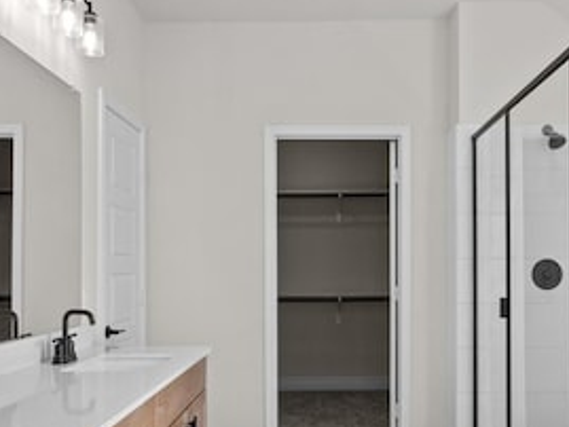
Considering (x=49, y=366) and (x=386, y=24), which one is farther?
(x=386, y=24)

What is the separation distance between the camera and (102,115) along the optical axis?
10.8 ft

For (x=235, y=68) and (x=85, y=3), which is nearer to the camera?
(x=85, y=3)

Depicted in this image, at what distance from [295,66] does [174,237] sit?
1.23 meters

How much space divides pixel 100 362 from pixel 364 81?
7.31 ft

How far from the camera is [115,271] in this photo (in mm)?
3463

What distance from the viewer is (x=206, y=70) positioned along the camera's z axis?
415 centimetres

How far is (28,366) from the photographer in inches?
98.3

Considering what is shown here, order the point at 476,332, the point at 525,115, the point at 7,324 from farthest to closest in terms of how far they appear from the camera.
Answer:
the point at 476,332 → the point at 525,115 → the point at 7,324

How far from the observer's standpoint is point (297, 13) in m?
4.01

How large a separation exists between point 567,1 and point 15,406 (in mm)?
3359

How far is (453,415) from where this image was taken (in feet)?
12.1

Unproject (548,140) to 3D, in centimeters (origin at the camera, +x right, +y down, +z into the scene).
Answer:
(103, -28, 259)

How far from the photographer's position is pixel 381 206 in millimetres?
6362

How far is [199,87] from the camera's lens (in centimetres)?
414

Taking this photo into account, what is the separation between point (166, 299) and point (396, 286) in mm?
1366

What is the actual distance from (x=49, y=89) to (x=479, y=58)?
229 centimetres

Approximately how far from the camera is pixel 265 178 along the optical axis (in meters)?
4.05

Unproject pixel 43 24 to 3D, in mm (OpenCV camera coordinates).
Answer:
(-880, -690, 2659)

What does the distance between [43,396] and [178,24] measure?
9.01 ft

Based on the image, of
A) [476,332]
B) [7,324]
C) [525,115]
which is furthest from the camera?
[476,332]

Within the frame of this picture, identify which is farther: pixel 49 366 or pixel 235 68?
pixel 235 68

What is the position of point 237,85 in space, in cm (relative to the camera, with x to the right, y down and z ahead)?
(-26, -74, 412)
